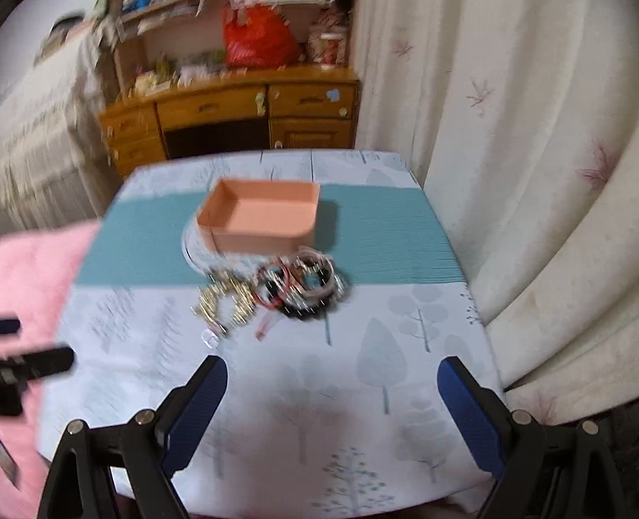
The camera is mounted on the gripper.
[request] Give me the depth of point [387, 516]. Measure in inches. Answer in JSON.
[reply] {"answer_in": 7.4}
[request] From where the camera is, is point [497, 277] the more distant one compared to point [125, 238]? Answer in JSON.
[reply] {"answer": false}
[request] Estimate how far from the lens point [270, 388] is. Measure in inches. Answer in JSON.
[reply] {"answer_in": 10.9}
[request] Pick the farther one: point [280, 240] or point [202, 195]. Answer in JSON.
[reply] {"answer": "point [202, 195]"}
